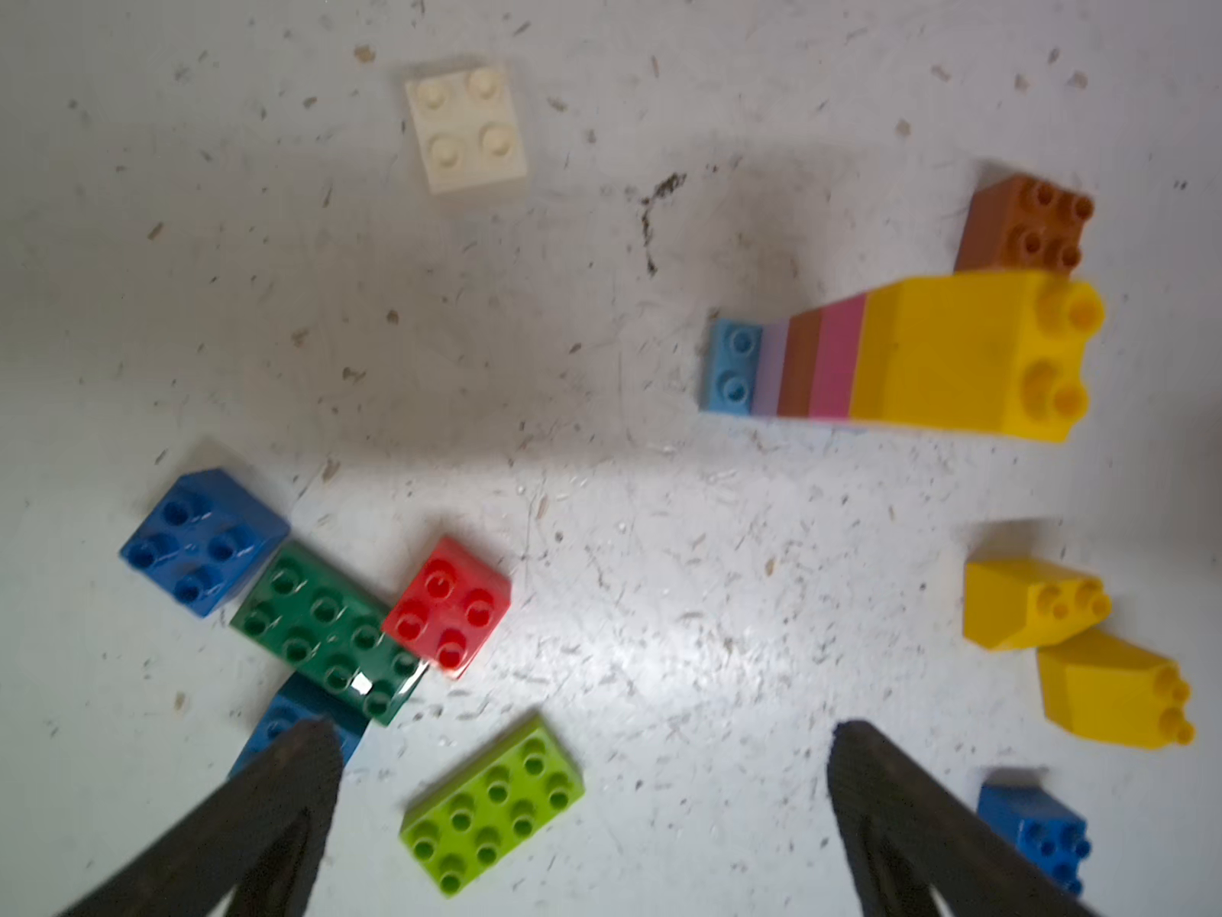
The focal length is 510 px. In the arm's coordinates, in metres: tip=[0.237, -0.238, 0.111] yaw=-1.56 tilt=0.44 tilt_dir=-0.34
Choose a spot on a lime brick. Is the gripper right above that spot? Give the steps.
Lime brick: pixel (492, 802)
Going straight down, the gripper lands at: (542, 586)
Gap right in the picture ≈ -0.020 m
Gap up in the picture ≈ -0.070 m
Picture right, in the arm's axes = (cos(yaw), sin(yaw)) = (cos(-1.56), sin(-1.56)) = (0.011, -1.000)
Picture up, in the arm's axes = (-sin(yaw), cos(yaw)) = (1.000, 0.011)
Move = gap right × picture right + gap up × picture up = -0.020 × (0.011, -1.000) + (-0.070) × (1.000, 0.011) = (-0.070, 0.019) m
New position = tip + move = (0.237, -0.238) + (-0.070, 0.019) = (0.167, -0.219) m
Length of the move = √((-0.070)² + 0.019²) = 0.073 m
Lined up (within 0.02 m)? 0.073 ≥ 0.02, so no
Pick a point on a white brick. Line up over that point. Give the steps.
White brick: pixel (465, 127)
Going straight down, the gripper lands at: (542, 586)
Gap right in the picture ≈ -0.024 m
Gap up in the picture ≈ 0.142 m
Picture right, in the arm's axes = (cos(yaw), sin(yaw)) = (cos(-1.56), sin(-1.56)) = (0.011, -1.000)
Picture up, in the arm's axes = (-sin(yaw), cos(yaw)) = (1.000, 0.011)
Move = gap right × picture right + gap up × picture up = -0.024 × (0.011, -1.000) + 0.142 × (1.000, 0.011) = (0.142, 0.026) m
New position = tip + move = (0.237, -0.238) + (0.142, 0.026) = (0.379, -0.212) m
Length of the move = √(0.142² + 0.026²) = 0.144 m
Lined up to begin with (within 0.02 m)? 0.144 ≥ 0.02, so no
